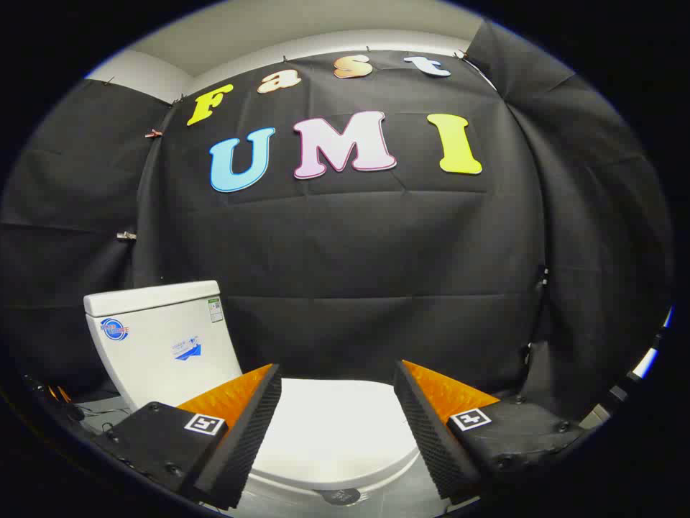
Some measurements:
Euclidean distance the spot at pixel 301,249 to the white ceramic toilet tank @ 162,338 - 54.9 cm.
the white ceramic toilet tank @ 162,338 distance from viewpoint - 35.2 cm.
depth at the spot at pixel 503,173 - 63.8 cm.
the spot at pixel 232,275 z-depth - 83.6 cm.
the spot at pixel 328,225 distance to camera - 76.2 cm.
